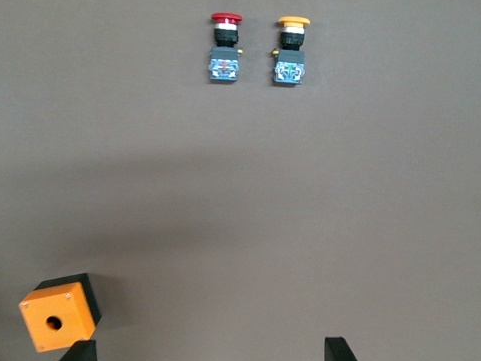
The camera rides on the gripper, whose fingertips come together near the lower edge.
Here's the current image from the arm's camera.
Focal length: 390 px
1. Given the wrist camera frame, should the end effector be moved up or down to point directly at the red-capped button?
Options: up | down
up
2. the depth at the red-capped button?
Options: 95.0cm | 45.7cm | 197.7cm
45.7cm
3. Horizontal alignment with the red-capped button requires moving which way, left or right?
Options: right | left
right
